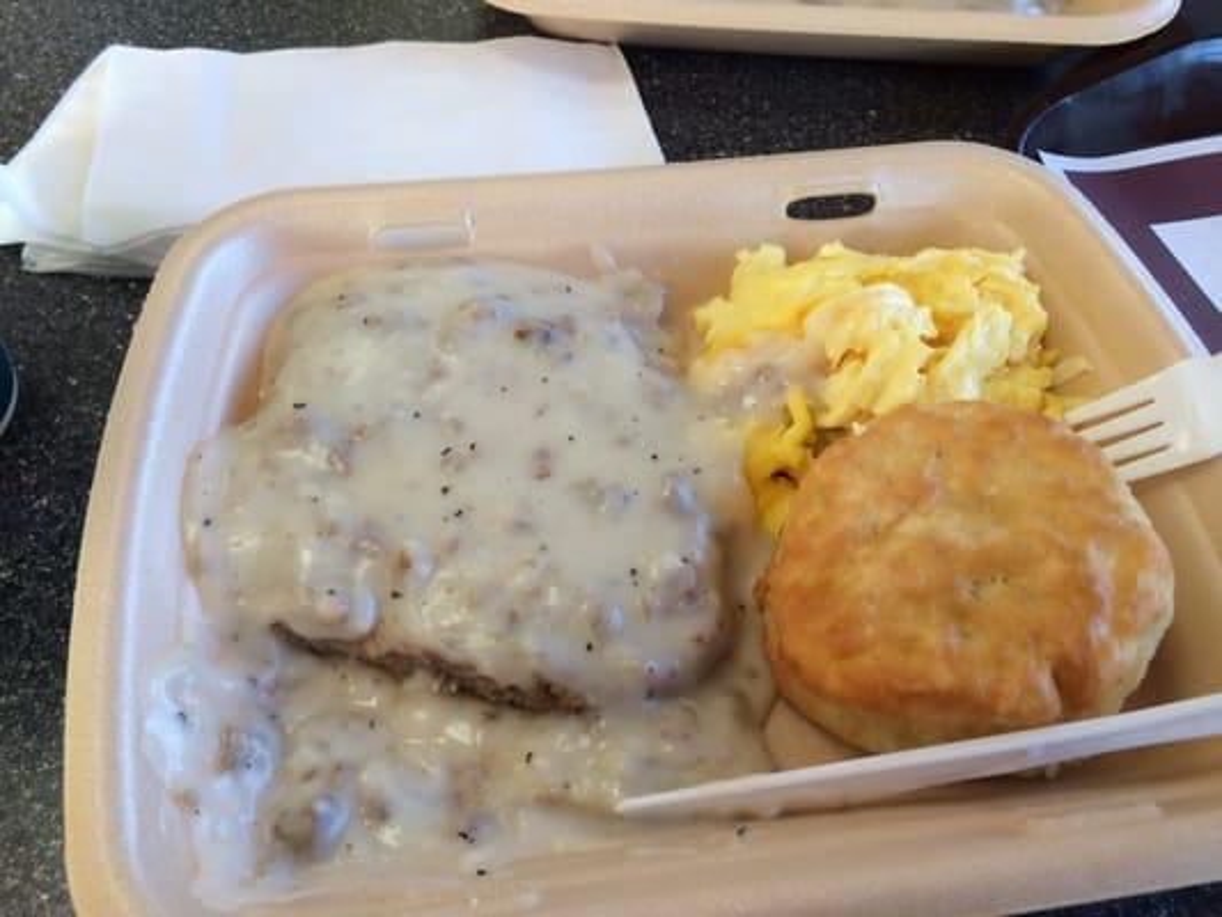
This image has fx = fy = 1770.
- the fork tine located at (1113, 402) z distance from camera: 39.1 centimetres
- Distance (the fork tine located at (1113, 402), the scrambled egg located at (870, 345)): 5.5 centimetres
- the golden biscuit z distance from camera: 35.5 centimetres
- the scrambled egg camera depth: 40.4 centimetres
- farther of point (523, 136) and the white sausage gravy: point (523, 136)
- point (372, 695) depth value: 37.3 centimetres
